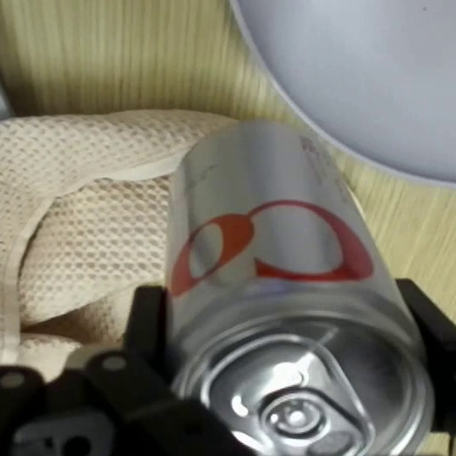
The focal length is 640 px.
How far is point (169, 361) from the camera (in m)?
0.137
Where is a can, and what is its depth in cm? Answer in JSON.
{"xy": [295, 340], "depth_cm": 12.7}
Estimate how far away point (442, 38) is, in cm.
26.6
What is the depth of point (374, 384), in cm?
13.0
